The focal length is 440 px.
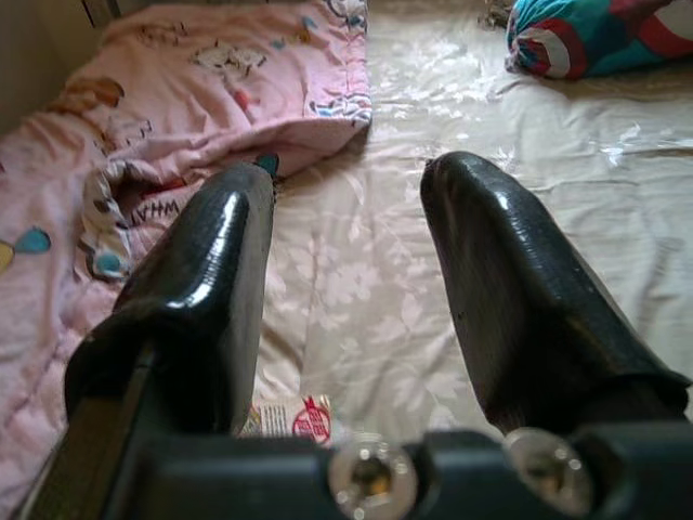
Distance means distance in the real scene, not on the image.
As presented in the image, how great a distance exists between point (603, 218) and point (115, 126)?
0.800 metres

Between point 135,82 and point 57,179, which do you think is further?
point 135,82

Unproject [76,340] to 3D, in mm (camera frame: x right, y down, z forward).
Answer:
(-283, 91, 464)

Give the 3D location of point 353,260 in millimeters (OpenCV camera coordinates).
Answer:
(16, 7, 568)

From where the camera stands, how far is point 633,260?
0.551 m

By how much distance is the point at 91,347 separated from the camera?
6.2cm

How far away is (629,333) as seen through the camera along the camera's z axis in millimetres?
66

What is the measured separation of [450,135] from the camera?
2.547ft

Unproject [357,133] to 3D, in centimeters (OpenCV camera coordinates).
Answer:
(3.0, -22.1, 78.6)

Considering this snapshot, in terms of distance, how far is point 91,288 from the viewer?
502 millimetres

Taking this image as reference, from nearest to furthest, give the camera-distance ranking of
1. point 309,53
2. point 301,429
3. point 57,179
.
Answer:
point 301,429
point 57,179
point 309,53

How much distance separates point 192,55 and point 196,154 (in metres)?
0.504

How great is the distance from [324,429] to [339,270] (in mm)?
209

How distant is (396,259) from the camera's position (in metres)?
0.569

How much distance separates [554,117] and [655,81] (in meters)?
0.273

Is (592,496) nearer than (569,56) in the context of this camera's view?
Yes

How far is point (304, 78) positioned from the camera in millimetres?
905

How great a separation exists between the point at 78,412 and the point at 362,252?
1.707ft

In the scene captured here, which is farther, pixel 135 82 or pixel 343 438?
pixel 135 82

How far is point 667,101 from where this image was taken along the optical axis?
829 millimetres

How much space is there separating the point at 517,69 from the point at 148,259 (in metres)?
1.047

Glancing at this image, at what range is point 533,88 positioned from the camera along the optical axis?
0.887 m

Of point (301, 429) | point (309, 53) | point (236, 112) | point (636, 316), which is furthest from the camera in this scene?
point (309, 53)
